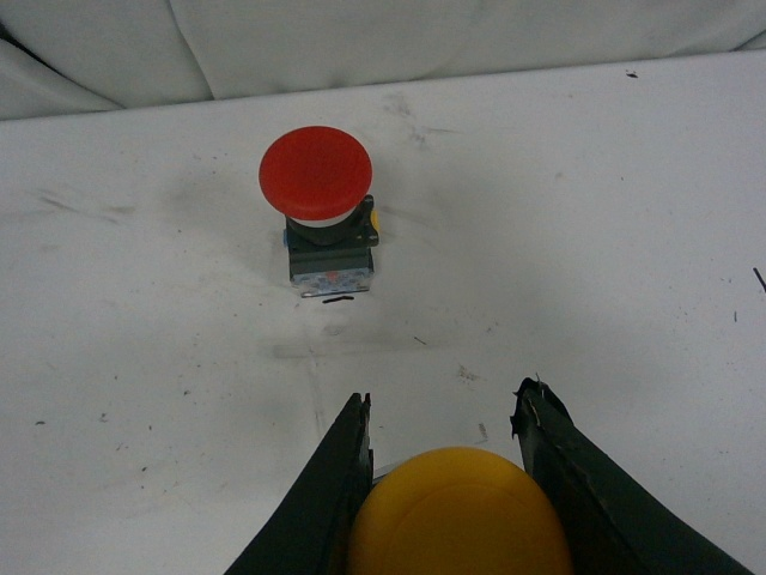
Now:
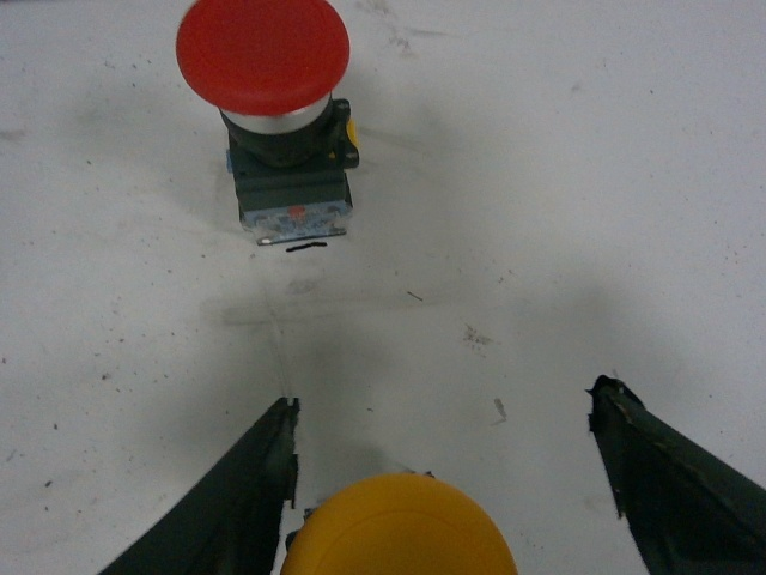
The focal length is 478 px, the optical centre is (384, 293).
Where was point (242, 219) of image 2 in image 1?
[291, 279]
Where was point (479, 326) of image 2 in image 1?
[469, 366]
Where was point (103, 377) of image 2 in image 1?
[185, 393]
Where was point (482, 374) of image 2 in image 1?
[470, 403]
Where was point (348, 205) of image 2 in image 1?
[371, 271]
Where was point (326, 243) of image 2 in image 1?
[353, 297]
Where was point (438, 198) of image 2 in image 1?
[442, 263]
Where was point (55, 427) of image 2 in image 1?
[150, 428]
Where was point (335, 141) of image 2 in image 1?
[362, 227]
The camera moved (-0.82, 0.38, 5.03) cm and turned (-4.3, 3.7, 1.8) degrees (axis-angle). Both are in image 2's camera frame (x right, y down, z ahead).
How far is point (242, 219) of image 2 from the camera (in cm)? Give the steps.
Match in image 1: (291, 279)
Lens distortion: small
With the camera's turn undone = (291, 279) rotated by (4.3, -3.7, -1.8) degrees = (257, 246)
Parallax in y = 246 - 219 = 27 px
Pixels from centre = 246 - 293 = -47 px
Depth = (focal length * move down - pixels from centre * move ahead) / parallax = (478 * 0.38 - (-47) * 5.03) / 27 = (181.64 - (-236.41)) / 27 = 418.05 / 27 = 15.5 cm
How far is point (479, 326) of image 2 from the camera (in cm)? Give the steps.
Match in image 1: (469, 366)
Lens distortion: small
With the camera's turn undone = (469, 366) rotated by (4.3, -3.7, -1.8) degrees = (439, 327)
Parallax in x = 439 - 479 = -40 px
Pixels from centre = 439 - 384 = 55 px
Depth = (focal length * move right - pixels from centre * move ahead) / parallax = (478 * (-0.82) - 55 * 5.03) / (-40) = (-391.96 - 276.65) / (-40) = -668.61 / (-40) = 16.7 cm
